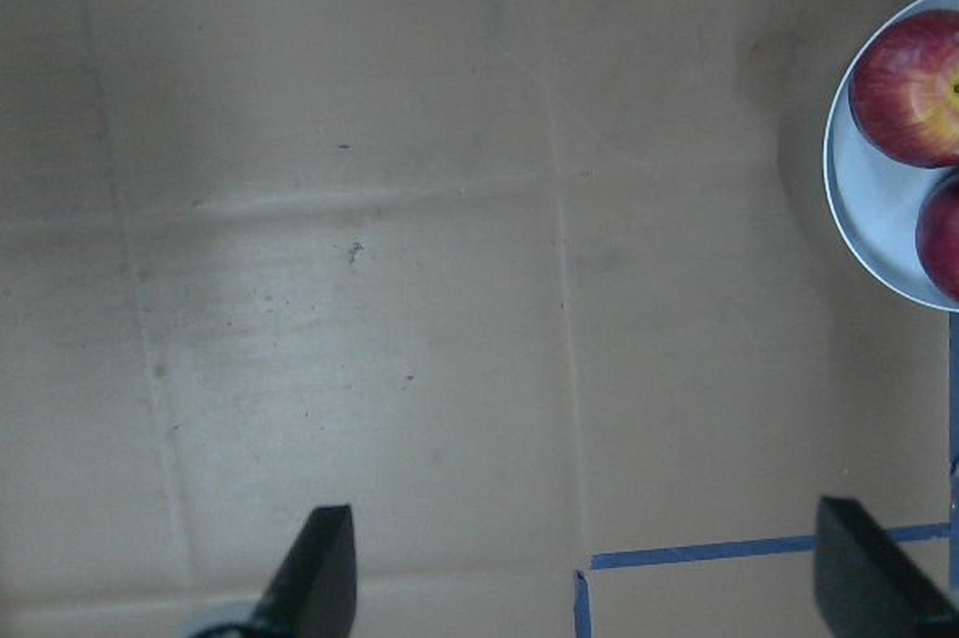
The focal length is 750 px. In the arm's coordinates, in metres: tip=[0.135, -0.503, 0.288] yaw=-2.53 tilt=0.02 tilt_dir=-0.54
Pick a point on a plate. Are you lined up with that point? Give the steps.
Plate: pixel (873, 191)
Spot straight below the gripper: (550, 308)
Gap right in the image ≈ 0.186 m
Gap up in the image ≈ 0.066 m
Image right, in the arm's axes = (cos(yaw), sin(yaw)) = (cos(-2.53), sin(-2.53)) = (-0.819, -0.574)
Image up, in the arm's axes = (-sin(yaw), cos(yaw)) = (0.574, -0.819)
Move = gap right * image right + gap up * image up = 0.186 * (-0.819, -0.574) + 0.066 * (0.574, -0.819) = (-0.114, -0.161) m
Target = tip + move = (0.135, -0.503) + (-0.114, -0.161) = (0.021, -0.664) m
Length of the move = sqrt((-0.114)^2 + (-0.161)^2) = 0.197 m
Lined up (within 0.02 m)? 0.197 >= 0.02, so no
